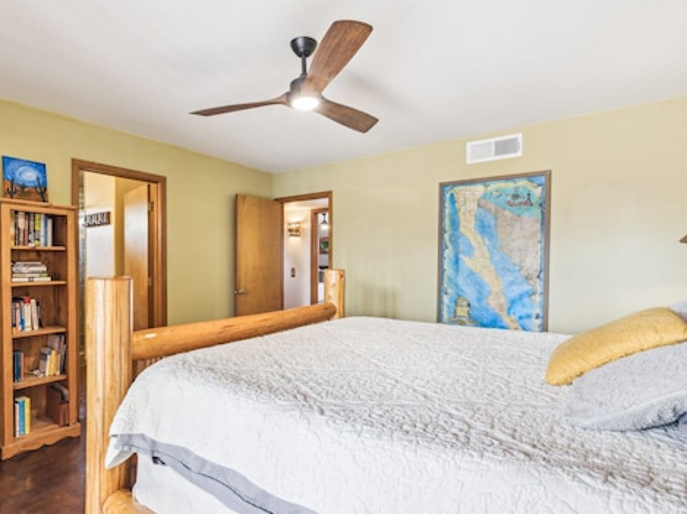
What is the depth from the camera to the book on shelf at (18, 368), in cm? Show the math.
Edges: (18, 350), (18, 382)
Actual span across the view ~ 22.1 cm
Span in pixels = 382 - 350 = 32 px
Focal length ~ 400 px
Distance from the camera = focal length * actual span / span in pixels = 400 * 22.1 / 32 = 276.2 cm
